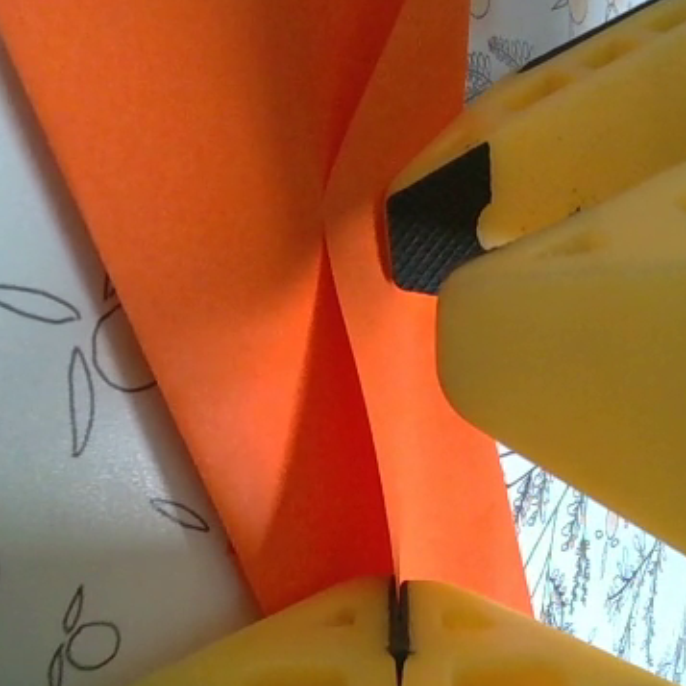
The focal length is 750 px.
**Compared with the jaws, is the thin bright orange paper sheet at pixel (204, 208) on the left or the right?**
Hmm, left.

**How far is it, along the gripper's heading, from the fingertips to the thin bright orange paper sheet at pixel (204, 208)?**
It's 0.6 cm.

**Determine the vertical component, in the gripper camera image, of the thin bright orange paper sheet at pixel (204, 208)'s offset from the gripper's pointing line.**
5.1 cm up in the tool frame.

